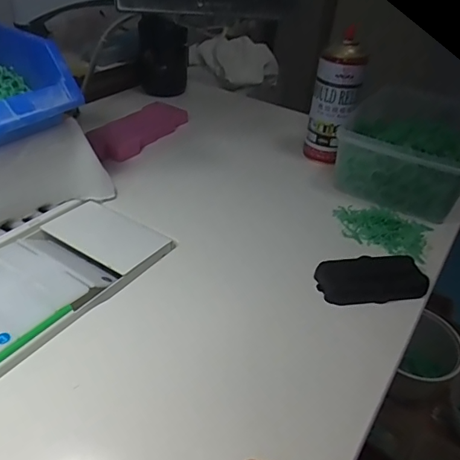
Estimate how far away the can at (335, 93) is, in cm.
64.8
